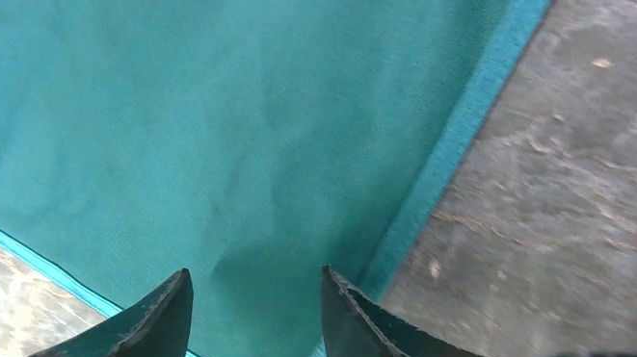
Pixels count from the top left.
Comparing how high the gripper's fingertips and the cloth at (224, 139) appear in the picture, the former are lower.
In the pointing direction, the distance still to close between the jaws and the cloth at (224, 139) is 43 mm.
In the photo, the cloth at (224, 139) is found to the left of the gripper.
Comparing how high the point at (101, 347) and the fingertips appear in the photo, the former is lower.
